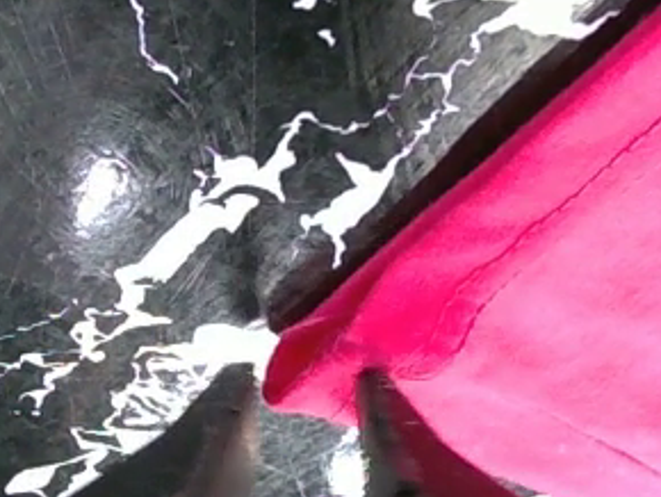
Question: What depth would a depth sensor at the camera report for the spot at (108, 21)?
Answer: 10.8 cm

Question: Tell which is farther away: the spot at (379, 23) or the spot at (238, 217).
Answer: the spot at (238, 217)

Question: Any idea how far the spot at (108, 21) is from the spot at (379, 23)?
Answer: 3.3 cm

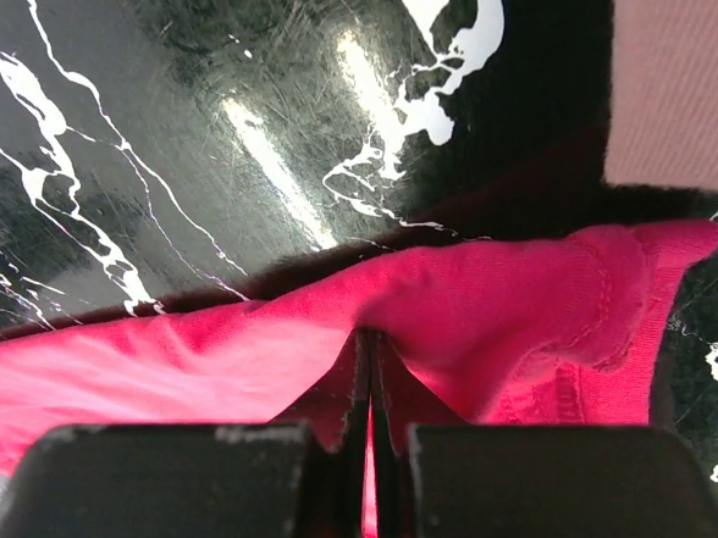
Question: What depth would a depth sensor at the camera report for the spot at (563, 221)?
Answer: 10.4 cm

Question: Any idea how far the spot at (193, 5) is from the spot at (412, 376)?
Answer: 8.7 cm

